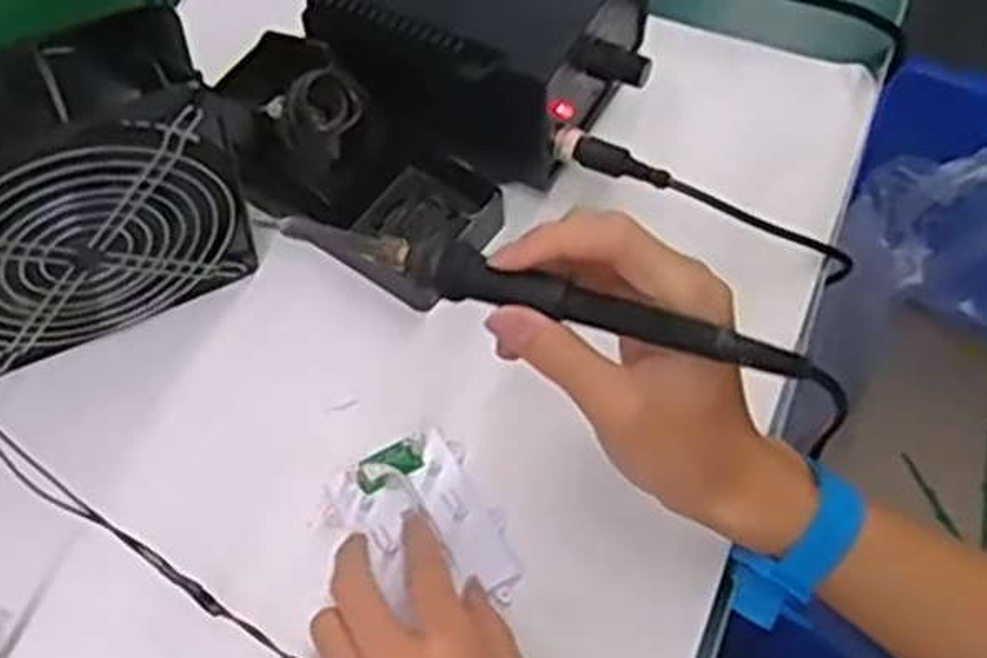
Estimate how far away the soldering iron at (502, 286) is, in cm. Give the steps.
Edge pixels: (289, 237), (794, 353)
Actual size parallel to the image plane ≈ 19.1 cm
Size in the image = √((794 − 289)² + (353 − 237)²) = 518 px
Focal length ≈ 1070 px
Depth = focal length × actual size ÷ size in the image = 1070 × 19.1 ÷ 518 = 39.5 cm
